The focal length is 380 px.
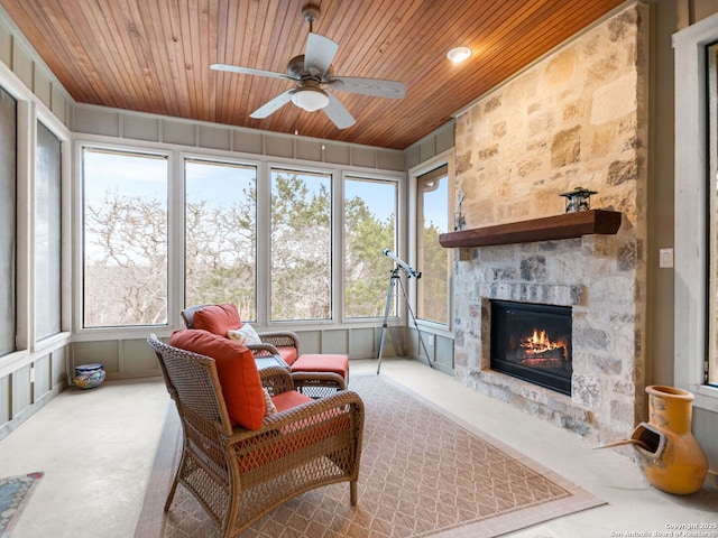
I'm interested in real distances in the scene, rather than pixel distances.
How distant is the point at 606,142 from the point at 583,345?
1.50 metres

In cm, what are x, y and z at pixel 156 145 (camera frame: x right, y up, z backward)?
(-237, 145, -445)

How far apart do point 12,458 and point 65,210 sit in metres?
2.58

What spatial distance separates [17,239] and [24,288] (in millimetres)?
410

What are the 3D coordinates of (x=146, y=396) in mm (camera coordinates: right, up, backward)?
(-2114, -1266, -3787)

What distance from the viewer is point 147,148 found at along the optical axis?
4438 mm

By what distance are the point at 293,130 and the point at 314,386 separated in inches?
130

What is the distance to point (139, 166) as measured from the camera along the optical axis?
176 inches

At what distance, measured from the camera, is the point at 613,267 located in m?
2.68

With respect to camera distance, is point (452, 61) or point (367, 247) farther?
point (367, 247)

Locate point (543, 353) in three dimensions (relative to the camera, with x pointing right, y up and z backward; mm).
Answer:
(1634, -750, -3373)

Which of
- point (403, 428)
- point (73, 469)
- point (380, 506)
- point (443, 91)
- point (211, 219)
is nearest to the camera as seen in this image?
point (380, 506)

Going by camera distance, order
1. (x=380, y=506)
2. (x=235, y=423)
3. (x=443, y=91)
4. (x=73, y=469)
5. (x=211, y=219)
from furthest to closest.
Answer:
(x=211, y=219) → (x=443, y=91) → (x=73, y=469) → (x=380, y=506) → (x=235, y=423)

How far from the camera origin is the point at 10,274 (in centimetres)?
305

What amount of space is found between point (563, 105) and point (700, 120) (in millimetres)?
952

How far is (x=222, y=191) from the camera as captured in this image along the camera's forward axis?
4.77 m

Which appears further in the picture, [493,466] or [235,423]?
[493,466]

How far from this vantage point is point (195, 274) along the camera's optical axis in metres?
4.62

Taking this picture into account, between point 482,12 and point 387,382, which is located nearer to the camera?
point 482,12

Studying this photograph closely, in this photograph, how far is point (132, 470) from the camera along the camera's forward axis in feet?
7.86

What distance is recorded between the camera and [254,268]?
489 cm

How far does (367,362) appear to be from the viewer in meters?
5.16

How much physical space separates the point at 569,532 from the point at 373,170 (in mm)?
4551
